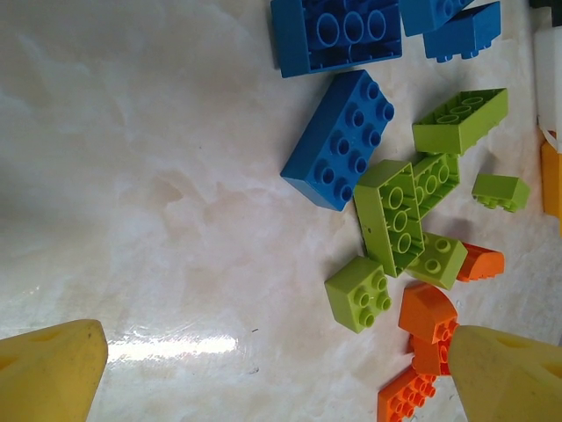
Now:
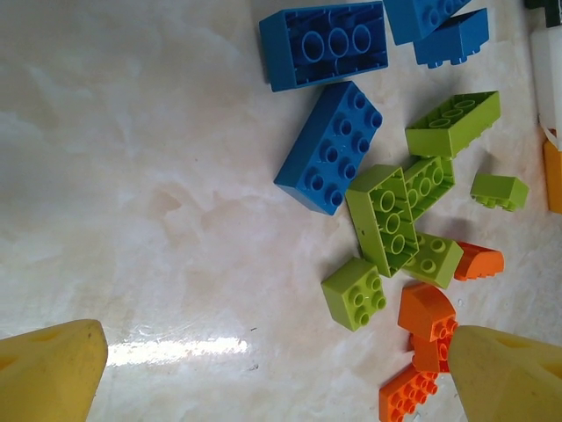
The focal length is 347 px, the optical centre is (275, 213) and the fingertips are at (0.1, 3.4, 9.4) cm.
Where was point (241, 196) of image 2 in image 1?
[245, 188]
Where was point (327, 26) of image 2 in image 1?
[342, 10]
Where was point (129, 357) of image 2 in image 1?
[123, 360]
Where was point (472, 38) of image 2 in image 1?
[486, 31]
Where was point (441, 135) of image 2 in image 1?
[450, 132]
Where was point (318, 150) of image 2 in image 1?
[329, 142]
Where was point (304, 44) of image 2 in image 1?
[319, 26]
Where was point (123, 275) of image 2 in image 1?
[118, 271]
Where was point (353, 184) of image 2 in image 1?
[362, 179]
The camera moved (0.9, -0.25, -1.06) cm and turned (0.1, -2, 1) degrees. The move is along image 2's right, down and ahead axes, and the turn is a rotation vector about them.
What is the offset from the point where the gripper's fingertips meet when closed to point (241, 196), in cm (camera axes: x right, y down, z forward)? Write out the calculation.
In image 1: (245, 188)
Lens distortion: small
With the camera's turn undone = (245, 188) rotated by (-0.1, 2, -1) degrees = (257, 189)
Disparity in x = 257 - 241 = 16 px
Pixels from centre = 257 - 275 = -18 px
Depth = (focal length * move right - pixels from centre * move ahead) / disparity = (347 * 0.9 - (-18) * (-1.06)) / 16 = (312.3 - 19.08) / 16 = 293.22 / 16 = 18.3 cm
Right of the camera = (x - centre x) * depth / focal length = (241 - 275) * 18.3 / 347 = -1.8 cm
Down from the camera = (y - centre y) * depth / focal length = (196 - 213) * 18.3 / 347 = -0.9 cm
From the fingertips = (right, down, depth) - fingertips = (-1.8, -0.9, 18.3) - (0.1, 3.4, 9.4) = (-1.9, -4.3, 8.9) cm
Is that point where the fingertips would close? no
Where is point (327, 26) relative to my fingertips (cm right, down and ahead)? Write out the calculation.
In image 1: (342, 10)
Lens distortion: small
With the camera's turn undone = (342, 10) rotated by (-0.1, 2, -1) degrees = (351, 8)
Disparity in x = 351 - 327 = 24 px
Pixels from centre = 351 - 275 = 76 px
Depth = (focal length * move right - pixels from centre * move ahead) / disparity = (347 * 0.9 - 76 * (-1.06)) / 24 = (312.3 - (-80.56)) / 24 = 392.86 / 24 = 16.4 cm
Right of the camera = (x - centre x) * depth / focal length = (327 - 275) * 16.4 / 347 = 2.5 cm
Down from the camera = (y - centre y) * depth / focal length = (26 - 213) * 16.4 / 347 = -8.8 cm
From the fingertips = (right, down, depth) - fingertips = (2.5, -8.8, 16.4) - (0.1, 3.4, 9.4) = (2.4, -12.2, 7.0) cm
Is that point where the fingertips would close? no
